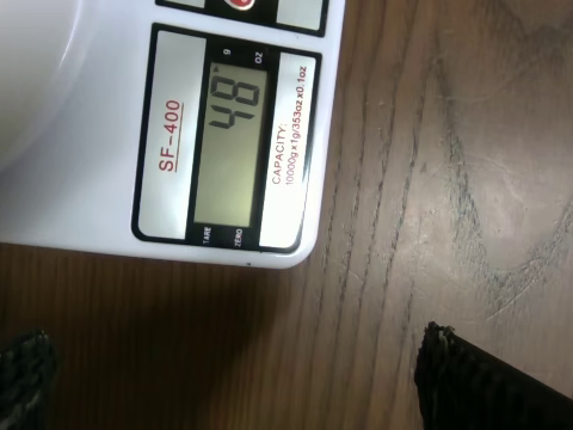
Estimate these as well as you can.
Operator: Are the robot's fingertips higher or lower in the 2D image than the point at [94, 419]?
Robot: Higher.
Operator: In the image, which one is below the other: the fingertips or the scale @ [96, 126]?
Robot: The fingertips.
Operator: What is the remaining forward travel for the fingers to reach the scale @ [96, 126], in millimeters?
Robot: 49 mm.
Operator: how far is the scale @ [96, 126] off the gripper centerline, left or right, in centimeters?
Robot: 4.4 cm left.
